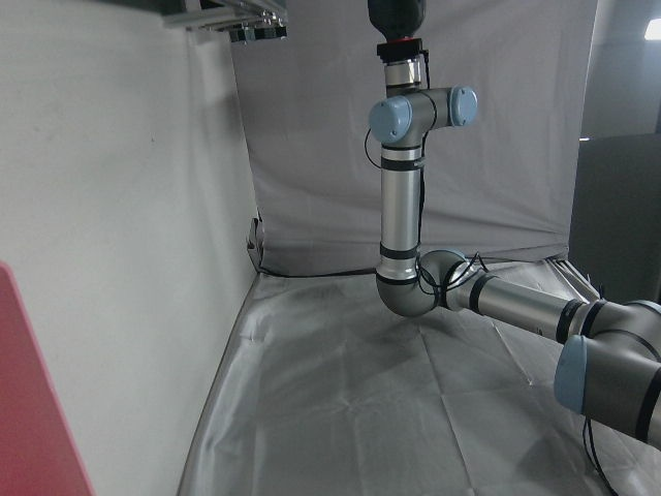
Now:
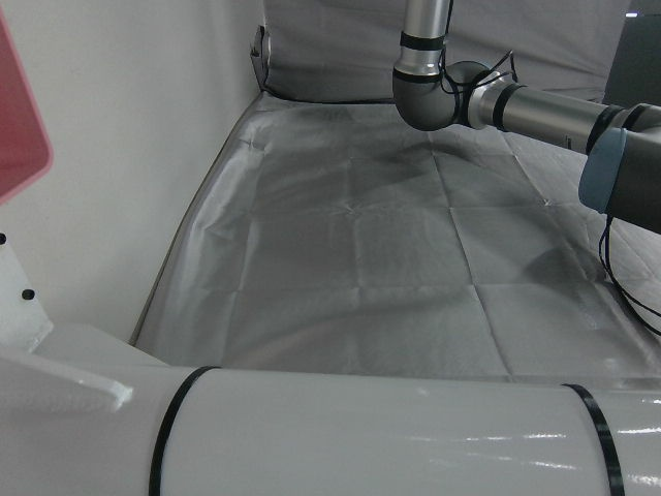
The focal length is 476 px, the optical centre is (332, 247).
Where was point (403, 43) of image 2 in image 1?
[382, 253]
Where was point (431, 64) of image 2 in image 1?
[409, 269]
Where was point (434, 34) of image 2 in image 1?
[408, 246]
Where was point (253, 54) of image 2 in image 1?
[249, 246]
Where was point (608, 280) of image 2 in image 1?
[596, 472]
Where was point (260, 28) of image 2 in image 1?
[254, 220]
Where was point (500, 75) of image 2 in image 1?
[471, 265]
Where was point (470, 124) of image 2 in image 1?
[450, 308]
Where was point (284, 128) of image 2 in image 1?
[281, 314]
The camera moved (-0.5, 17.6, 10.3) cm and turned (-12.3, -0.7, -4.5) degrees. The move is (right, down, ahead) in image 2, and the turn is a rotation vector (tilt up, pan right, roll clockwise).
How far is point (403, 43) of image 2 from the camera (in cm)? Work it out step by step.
Same point in image 1: (382, 253)
Lens distortion: small
With the camera's turn undone = (382, 253) rotated by (12.3, 0.7, 4.5) degrees = (392, 154)
Parallax in y = 154 - 43 = 111 px
Pixels from centre = 154 - 247 = -93 px
Depth = (focal length * move down - pixels from centre * move ahead) / parallax = (476 * 17.6 - (-93) * 10.3) / 111 = (8377.6 - (-957.9)) / 111 = 9335.5 / 111 = 84.1 cm
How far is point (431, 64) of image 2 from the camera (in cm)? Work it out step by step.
Same point in image 1: (409, 269)
Lens distortion: small
With the camera's turn undone = (409, 269) rotated by (12.3, 0.7, 4.5) degrees = (418, 172)
Parallax in y = 172 - 64 = 108 px
Pixels from centre = 172 - 247 = -75 px
Depth = (focal length * move down - pixels from centre * move ahead) / parallax = (476 * 17.6 - (-75) * 10.3) / 108 = (8377.6 - (-772.5)) / 108 = 9150.1 / 108 = 84.7 cm
